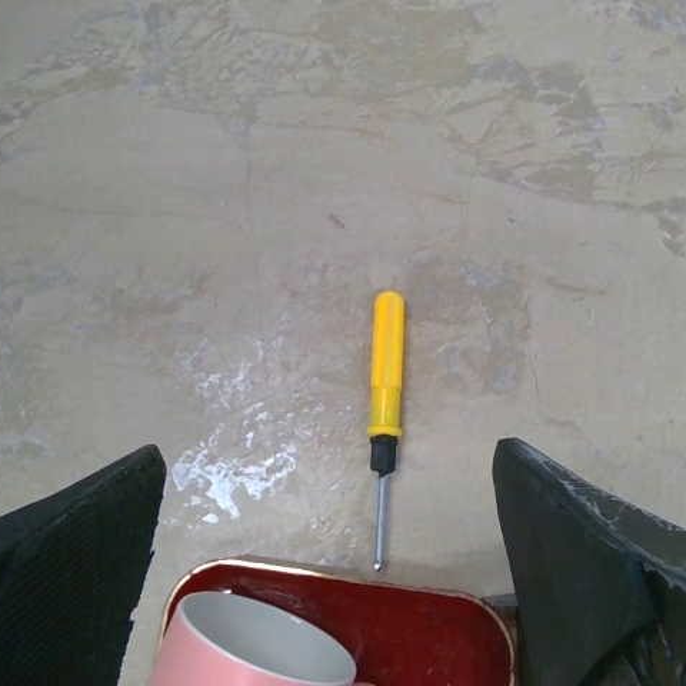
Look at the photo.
[request] If the image were cropped to keep only x >= width / 2, would the salmon pink mug be cut out?
[reply] yes
[request] Which side, right or left, should the arm veer to deliberately nudge the salmon pink mug?
[reply] left
